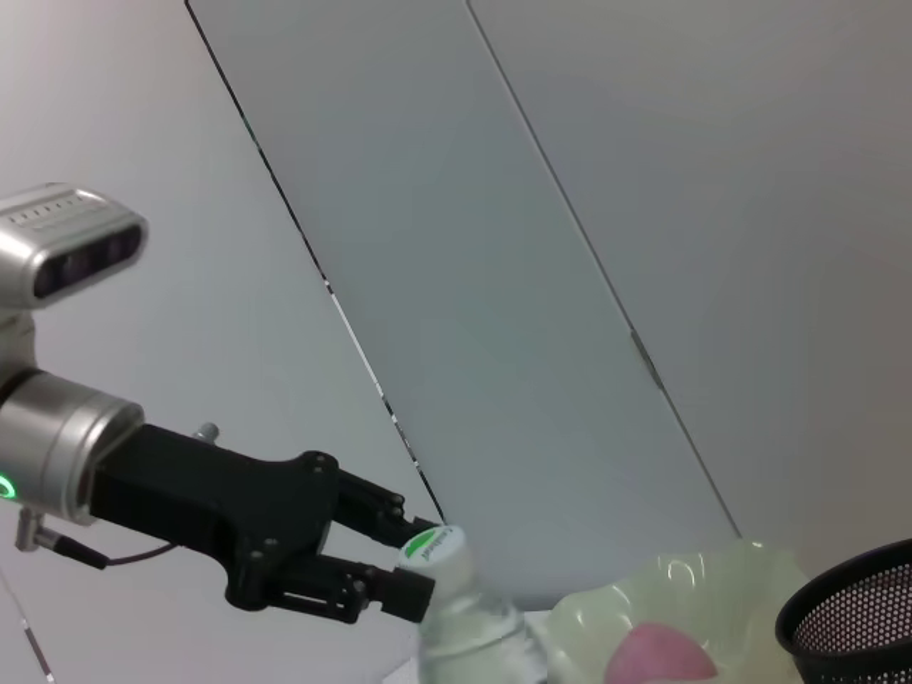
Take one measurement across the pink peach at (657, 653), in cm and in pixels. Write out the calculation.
True size ≈ 5.3 cm
Edge pixels: (613, 653), (706, 653)
Apparent size = 706 - 613 = 93 px
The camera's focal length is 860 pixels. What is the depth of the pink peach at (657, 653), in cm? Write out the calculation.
Distance = focal length * true size / apparent size = 860 * 5.3 / 93 = 49.0 cm
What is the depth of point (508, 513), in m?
0.850
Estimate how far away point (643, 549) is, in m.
0.710
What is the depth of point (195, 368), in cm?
87.1
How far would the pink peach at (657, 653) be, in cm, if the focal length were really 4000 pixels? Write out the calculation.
Distance = focal length * true size / apparent size = 4000 * 5.3 / 93 = 228.0 cm
